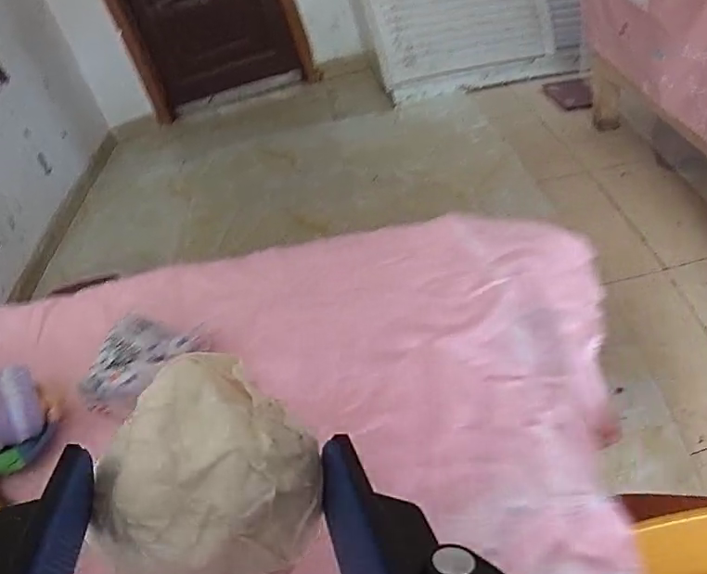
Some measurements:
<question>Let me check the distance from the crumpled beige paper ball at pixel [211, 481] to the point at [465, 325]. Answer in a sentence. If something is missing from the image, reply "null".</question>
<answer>I get 165 millimetres.</answer>
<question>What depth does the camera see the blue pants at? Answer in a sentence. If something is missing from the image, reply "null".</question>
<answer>null</answer>
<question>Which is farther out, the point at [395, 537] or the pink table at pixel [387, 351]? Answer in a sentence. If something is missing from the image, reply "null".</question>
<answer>The pink table at pixel [387, 351] is deeper.</answer>
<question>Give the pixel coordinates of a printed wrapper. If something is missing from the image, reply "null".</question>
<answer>[141, 351]</answer>
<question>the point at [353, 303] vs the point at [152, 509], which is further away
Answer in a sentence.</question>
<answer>My answer is the point at [353, 303].</answer>
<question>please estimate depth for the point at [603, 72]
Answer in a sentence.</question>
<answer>The depth is 1700 millimetres.</answer>
